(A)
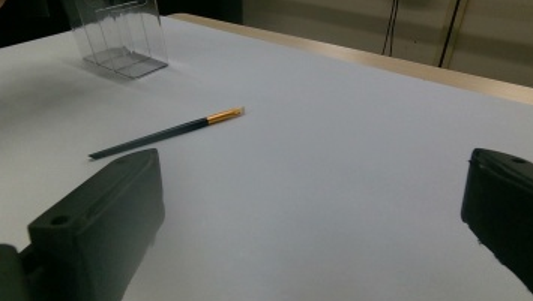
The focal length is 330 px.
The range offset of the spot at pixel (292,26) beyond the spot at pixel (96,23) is 126.2 cm.
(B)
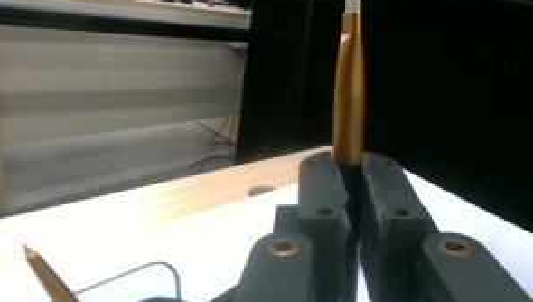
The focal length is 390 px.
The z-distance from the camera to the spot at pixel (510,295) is 5.6 cm.
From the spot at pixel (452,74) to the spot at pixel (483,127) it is 20.5 cm.
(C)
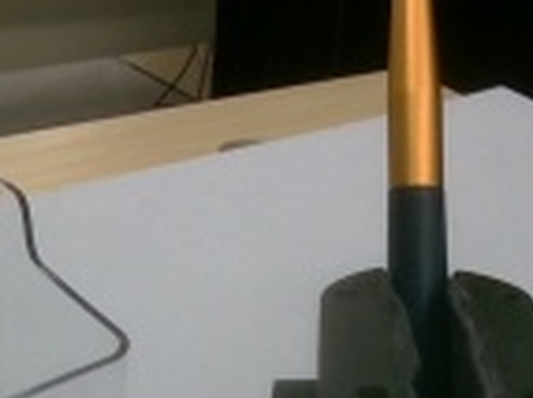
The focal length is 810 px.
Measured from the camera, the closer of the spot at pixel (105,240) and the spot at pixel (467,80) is the spot at pixel (105,240).
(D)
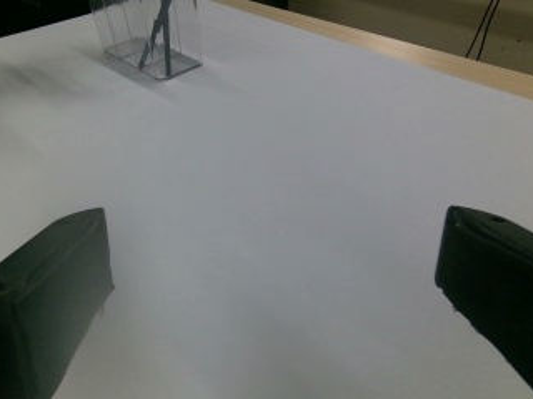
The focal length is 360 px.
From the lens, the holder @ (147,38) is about 34.3 cm away.
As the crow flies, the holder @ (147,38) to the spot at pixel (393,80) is 24.3 cm.
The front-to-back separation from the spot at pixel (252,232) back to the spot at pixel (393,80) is 13.9 cm.
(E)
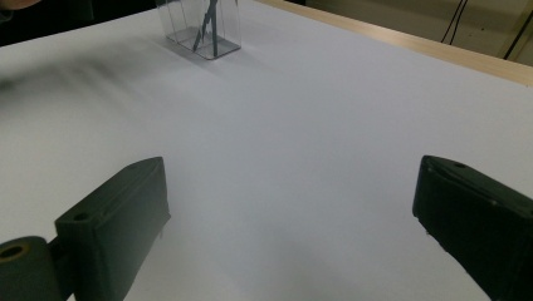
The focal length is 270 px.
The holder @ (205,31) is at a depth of 34.3 cm.
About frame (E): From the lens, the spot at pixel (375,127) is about 25.6 cm away.
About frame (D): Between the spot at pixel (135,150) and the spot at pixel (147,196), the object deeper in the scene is the spot at pixel (135,150).
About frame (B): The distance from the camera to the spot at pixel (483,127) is 120.4 cm.
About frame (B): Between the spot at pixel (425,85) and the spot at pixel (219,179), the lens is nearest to the spot at pixel (219,179).
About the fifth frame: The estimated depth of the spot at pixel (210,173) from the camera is 22.3 cm.
